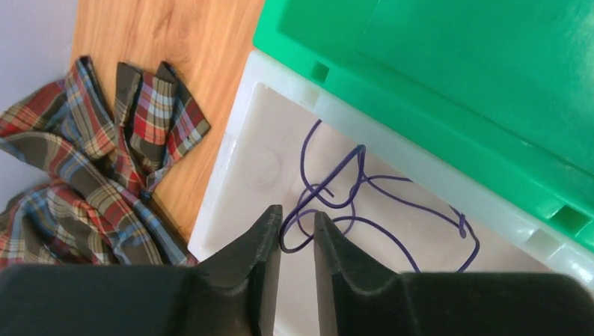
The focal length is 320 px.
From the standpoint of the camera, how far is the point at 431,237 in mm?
186

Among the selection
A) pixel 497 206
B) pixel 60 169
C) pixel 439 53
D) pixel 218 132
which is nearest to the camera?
pixel 497 206

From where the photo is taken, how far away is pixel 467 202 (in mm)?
101

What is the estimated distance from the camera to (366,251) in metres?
0.09

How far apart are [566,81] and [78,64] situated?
1.322ft

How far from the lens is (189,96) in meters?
0.27

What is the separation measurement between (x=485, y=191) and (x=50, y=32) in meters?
0.42

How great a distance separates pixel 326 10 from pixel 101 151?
11.95 inches

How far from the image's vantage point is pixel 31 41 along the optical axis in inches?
13.11

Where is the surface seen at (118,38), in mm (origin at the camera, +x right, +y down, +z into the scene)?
(-172, -125, 312)

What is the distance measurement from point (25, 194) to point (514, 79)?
1.755ft

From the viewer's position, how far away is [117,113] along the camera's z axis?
30.3 centimetres

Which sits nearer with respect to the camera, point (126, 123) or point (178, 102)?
point (178, 102)

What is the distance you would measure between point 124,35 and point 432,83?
28.3 cm

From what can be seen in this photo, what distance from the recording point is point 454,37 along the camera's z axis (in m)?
0.16

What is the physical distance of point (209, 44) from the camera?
0.824ft

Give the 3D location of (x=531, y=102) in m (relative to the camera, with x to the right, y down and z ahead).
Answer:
(0.108, -0.030, 0.148)

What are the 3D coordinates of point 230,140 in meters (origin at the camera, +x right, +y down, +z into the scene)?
(-0.031, -0.013, 0.152)

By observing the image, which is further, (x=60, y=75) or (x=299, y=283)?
(x=60, y=75)

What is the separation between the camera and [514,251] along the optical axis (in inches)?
6.45

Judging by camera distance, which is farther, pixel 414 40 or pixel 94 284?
pixel 414 40

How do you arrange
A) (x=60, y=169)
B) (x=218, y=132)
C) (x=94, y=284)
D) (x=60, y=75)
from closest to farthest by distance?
(x=94, y=284)
(x=218, y=132)
(x=60, y=169)
(x=60, y=75)

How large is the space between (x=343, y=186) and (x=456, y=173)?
11.2 centimetres
